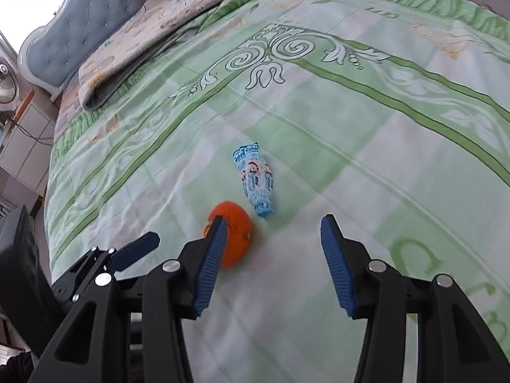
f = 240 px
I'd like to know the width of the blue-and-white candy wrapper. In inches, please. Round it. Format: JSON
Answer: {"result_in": 1}
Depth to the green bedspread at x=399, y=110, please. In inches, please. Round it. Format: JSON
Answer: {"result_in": 9}
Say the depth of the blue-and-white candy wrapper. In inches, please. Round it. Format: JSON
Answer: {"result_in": 9}
